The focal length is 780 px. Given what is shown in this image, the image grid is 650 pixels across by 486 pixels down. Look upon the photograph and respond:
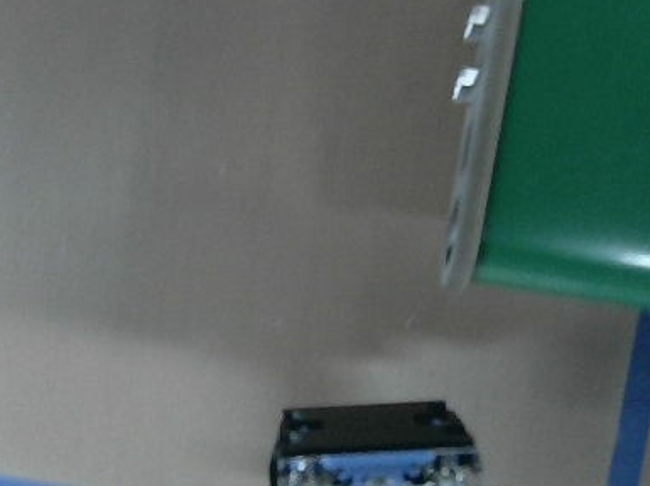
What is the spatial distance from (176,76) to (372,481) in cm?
15.8

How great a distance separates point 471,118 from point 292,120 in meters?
0.08

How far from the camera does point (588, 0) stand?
0.17 m

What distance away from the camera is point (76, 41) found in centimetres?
25.1

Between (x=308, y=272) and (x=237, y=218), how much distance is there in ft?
0.10

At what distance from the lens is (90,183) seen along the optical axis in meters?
0.25

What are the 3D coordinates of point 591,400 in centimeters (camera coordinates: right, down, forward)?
(8.6, 5.1, 25.1)

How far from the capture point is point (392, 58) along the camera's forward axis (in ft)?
0.81

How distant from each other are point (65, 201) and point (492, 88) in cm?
14.8

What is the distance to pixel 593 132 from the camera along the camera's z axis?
0.573ft

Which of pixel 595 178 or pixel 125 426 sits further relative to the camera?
pixel 125 426

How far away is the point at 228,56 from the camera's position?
0.816 ft

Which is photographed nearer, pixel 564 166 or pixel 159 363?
pixel 564 166

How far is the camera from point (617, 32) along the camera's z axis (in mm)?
172

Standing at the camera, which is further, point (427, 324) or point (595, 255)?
point (427, 324)

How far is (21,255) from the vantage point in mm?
258

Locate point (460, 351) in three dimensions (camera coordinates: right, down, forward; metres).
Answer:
(0.044, 0.035, 0.252)

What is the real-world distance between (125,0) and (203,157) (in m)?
0.06

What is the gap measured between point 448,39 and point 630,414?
0.13m

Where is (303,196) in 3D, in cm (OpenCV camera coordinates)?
(-0.7, -1.5, 25.1)

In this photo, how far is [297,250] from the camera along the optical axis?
0.25 metres
